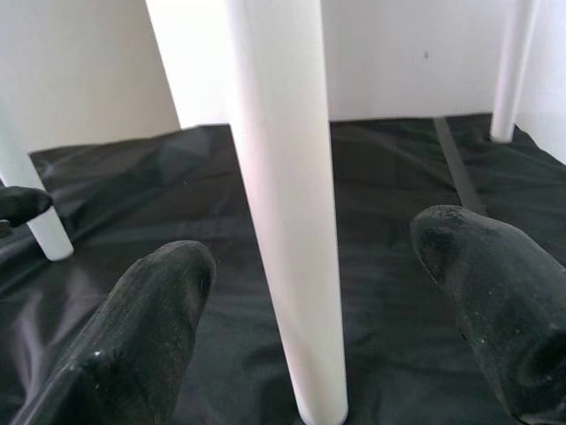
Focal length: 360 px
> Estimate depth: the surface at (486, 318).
7.0cm
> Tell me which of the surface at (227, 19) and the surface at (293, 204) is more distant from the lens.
The surface at (293, 204)
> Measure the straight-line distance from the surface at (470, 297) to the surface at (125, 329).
6.8cm
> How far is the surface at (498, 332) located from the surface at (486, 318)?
0.4cm
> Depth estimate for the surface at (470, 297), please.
7.4cm
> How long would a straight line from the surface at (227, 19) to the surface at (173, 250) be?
6.7cm
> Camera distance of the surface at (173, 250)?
8.5cm
